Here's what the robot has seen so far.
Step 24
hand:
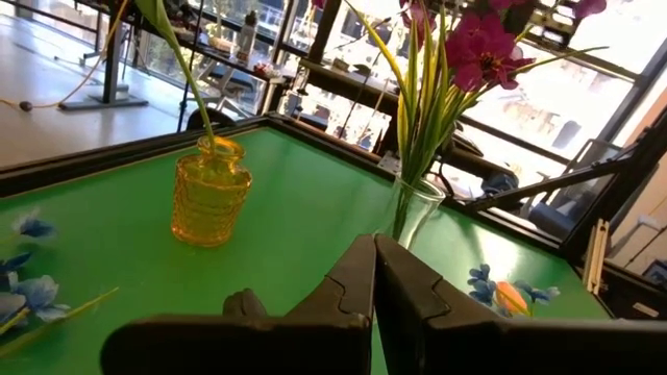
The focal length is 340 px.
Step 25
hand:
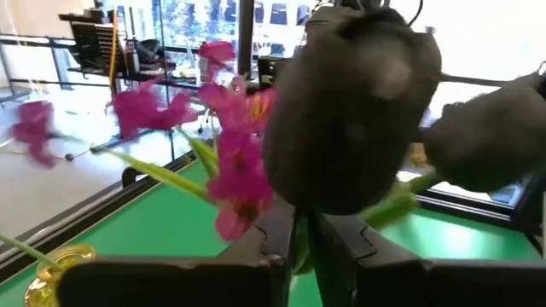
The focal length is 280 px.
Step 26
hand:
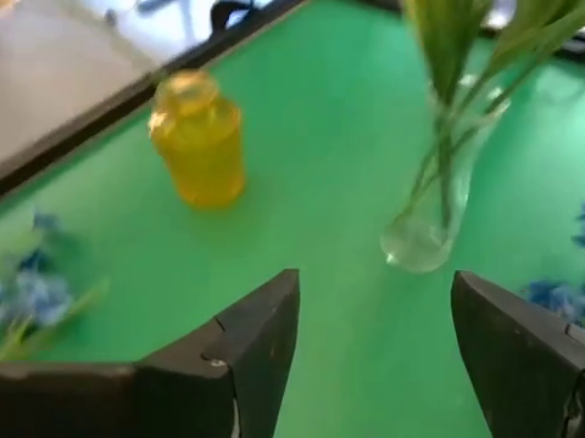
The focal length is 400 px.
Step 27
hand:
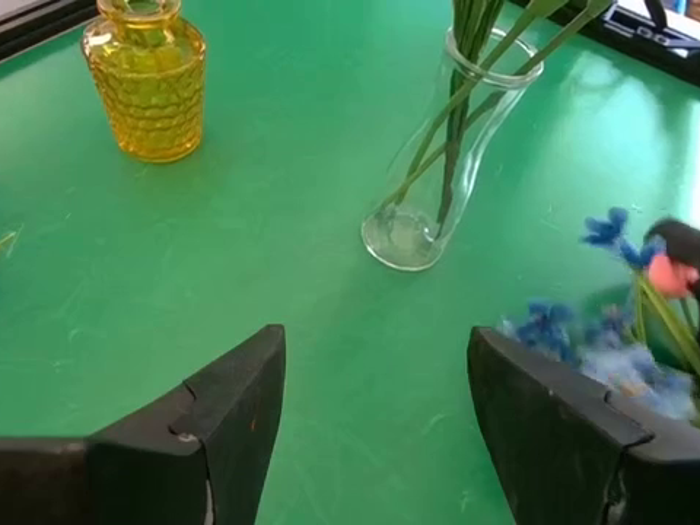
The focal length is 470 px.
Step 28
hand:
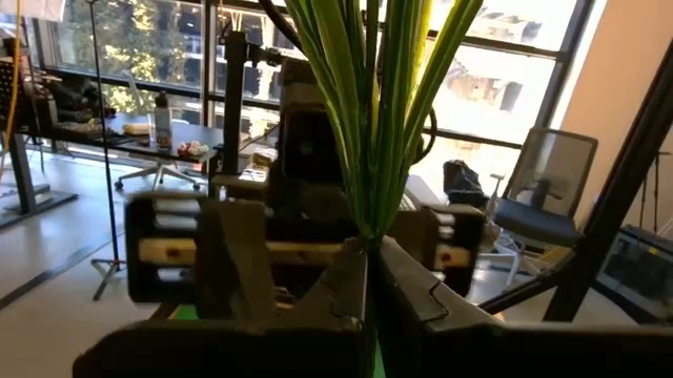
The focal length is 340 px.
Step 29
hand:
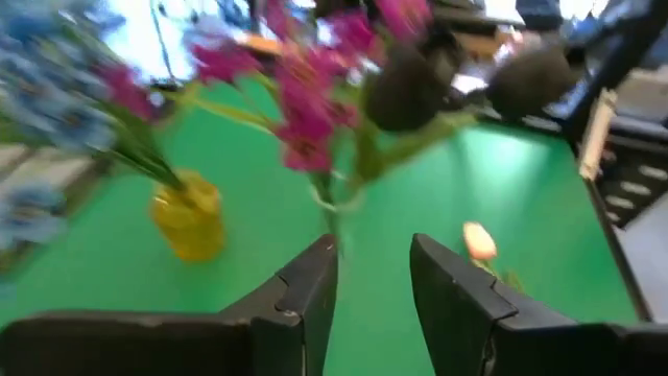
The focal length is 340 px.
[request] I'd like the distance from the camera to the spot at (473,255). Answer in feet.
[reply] Around 1.4 ft
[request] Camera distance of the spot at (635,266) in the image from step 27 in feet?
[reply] Around 1.0 ft
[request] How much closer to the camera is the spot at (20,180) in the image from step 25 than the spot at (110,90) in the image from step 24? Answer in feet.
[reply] 2.2 ft
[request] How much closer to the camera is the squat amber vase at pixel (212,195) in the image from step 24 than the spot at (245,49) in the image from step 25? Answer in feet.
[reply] 2.3 ft
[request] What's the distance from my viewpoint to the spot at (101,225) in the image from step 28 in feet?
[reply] Around 8.5 ft
